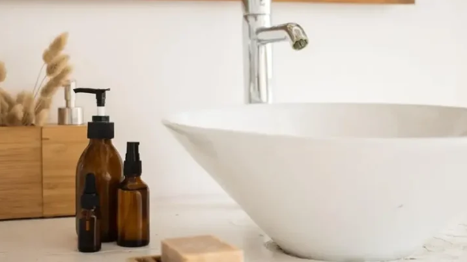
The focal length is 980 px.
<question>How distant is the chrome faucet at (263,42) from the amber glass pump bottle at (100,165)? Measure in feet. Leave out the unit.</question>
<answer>1.1</answer>
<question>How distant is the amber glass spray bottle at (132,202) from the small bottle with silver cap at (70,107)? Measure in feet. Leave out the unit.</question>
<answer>0.8</answer>
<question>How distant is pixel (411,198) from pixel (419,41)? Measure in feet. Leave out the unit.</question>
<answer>2.3</answer>
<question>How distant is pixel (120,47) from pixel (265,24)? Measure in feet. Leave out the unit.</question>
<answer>0.8</answer>
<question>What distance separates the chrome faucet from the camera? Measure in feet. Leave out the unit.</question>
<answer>4.9</answer>
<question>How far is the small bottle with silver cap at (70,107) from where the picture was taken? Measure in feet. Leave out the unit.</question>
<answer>4.6</answer>
